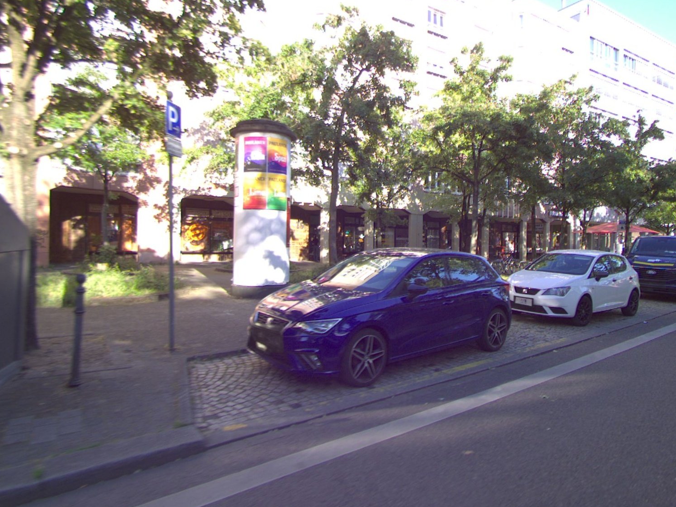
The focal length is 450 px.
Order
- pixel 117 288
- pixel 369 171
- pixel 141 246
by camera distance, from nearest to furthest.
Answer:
pixel 117 288, pixel 369 171, pixel 141 246

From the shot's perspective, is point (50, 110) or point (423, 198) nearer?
point (50, 110)

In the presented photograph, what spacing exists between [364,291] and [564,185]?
19358 millimetres

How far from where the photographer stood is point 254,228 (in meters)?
10.9

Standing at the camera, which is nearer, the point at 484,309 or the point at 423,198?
the point at 484,309

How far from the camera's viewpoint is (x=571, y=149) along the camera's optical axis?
1991 centimetres

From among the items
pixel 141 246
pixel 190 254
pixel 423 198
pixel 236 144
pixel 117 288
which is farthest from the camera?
pixel 423 198

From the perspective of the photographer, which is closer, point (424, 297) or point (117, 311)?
point (424, 297)

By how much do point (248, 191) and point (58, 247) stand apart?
15.6m

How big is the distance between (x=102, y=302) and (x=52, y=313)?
1348 mm

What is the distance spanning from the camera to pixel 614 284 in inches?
358

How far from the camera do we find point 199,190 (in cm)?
2290

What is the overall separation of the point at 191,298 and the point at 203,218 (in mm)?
15555

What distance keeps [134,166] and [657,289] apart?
21.2 metres

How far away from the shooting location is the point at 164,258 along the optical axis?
22.1 metres

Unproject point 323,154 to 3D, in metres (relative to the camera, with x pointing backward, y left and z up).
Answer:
(-14.46, 0.44, 3.09)

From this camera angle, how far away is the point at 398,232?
128 feet

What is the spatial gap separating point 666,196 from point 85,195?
101 feet

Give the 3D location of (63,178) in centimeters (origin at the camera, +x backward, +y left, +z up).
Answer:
(-1933, 1144, 304)

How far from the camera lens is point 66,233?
874 inches

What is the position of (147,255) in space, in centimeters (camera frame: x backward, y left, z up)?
(-2173, 894, -7)

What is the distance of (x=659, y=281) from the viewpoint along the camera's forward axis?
12.3 meters

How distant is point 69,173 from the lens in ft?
64.4
